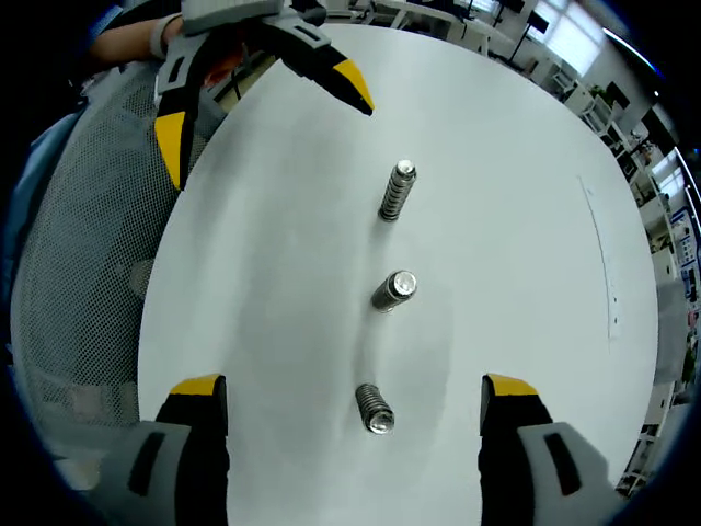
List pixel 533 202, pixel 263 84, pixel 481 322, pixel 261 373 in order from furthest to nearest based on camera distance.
1. pixel 263 84
2. pixel 533 202
3. pixel 481 322
4. pixel 261 373

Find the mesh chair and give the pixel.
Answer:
[77,252]

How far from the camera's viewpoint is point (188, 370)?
14.0 centimetres

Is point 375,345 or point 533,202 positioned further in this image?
point 533,202

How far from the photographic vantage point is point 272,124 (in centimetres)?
21.1

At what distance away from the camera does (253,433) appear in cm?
13.2

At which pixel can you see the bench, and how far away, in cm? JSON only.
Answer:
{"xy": [527, 164], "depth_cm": 22.8}

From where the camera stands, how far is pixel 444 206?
0.19m

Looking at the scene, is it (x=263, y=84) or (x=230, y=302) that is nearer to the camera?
(x=230, y=302)

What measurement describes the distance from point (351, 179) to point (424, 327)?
0.455 ft

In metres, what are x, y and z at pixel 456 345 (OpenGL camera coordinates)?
(0.078, -0.057, -0.161)

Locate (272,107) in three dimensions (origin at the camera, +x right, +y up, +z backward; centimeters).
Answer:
(-10.2, 20.2, -22.1)

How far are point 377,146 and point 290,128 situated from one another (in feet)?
0.32

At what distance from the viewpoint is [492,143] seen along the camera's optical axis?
23.0cm

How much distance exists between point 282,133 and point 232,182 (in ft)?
0.25

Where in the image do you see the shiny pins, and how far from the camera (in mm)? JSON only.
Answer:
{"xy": [404, 285], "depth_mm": 111}

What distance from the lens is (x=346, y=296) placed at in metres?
0.17

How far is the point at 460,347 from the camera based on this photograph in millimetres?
161

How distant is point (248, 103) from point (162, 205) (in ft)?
0.56

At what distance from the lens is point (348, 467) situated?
13.0cm
